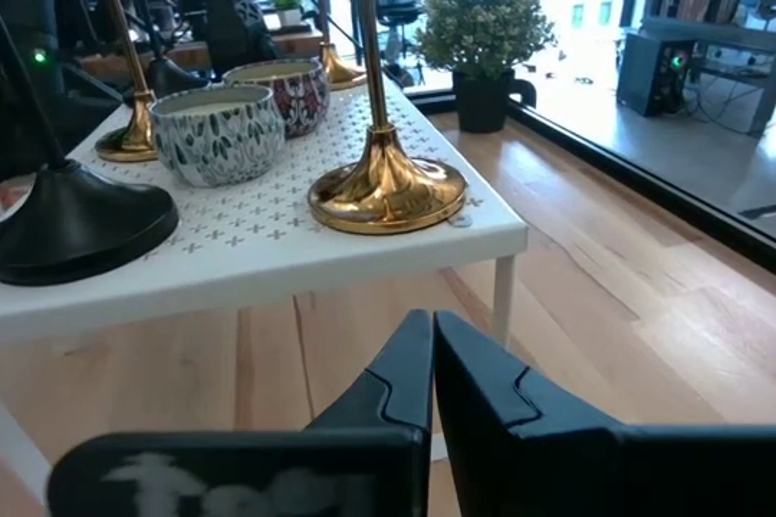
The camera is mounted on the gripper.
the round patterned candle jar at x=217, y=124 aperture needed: 6 centimeters
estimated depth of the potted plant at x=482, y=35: 56 centimeters
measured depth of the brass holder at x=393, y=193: 18 centimeters
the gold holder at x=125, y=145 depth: 26 centimeters
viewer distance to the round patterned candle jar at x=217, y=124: 20 centimeters
